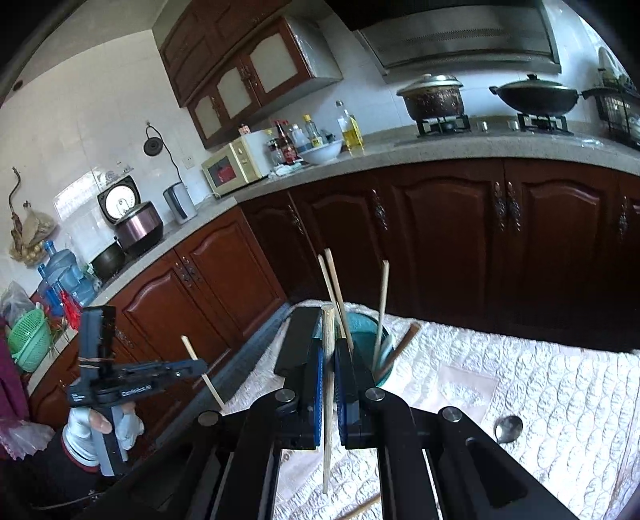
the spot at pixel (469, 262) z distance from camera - 27.9 in.
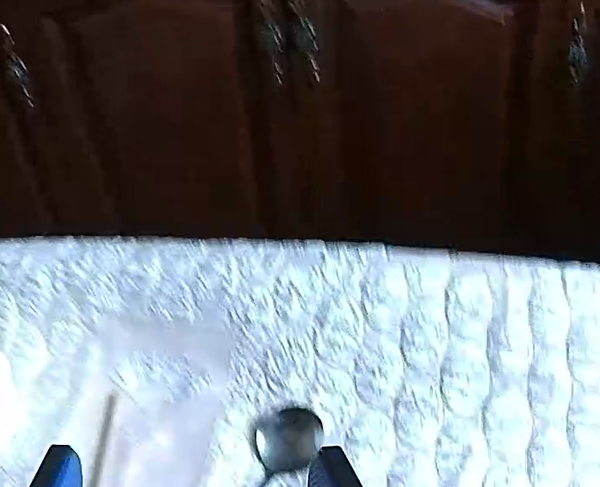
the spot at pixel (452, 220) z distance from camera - 34.4 in.
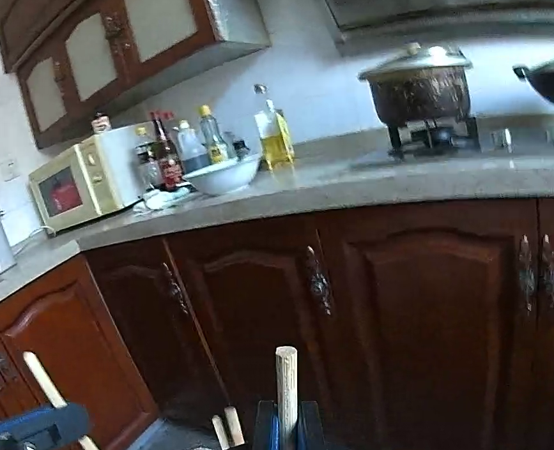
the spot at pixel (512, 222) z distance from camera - 22.0 in.
